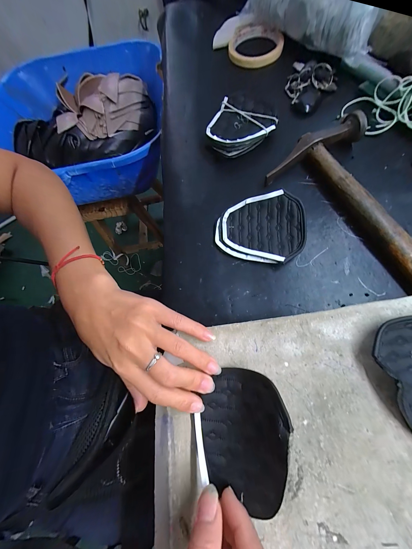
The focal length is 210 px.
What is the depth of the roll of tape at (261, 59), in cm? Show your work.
Opposite edges: (228, 46), (283, 46)
Real size ≈ 9.4 cm
Size in pixels = 283 - 228 = 55 px
Distance = focal length · real size / size in pixels = 210 · 9.4 / 55 = 35.9 cm
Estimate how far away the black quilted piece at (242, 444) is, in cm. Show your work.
Opposite edges: (265, 376), (250, 516)
Real size ≈ 11.4 cm
Size in pixels = √((265 - 250)² + (516 - 376)²) = 141 px
Distance = focal length · real size / size in pixels = 210 · 11.4 / 141 = 17.0 cm
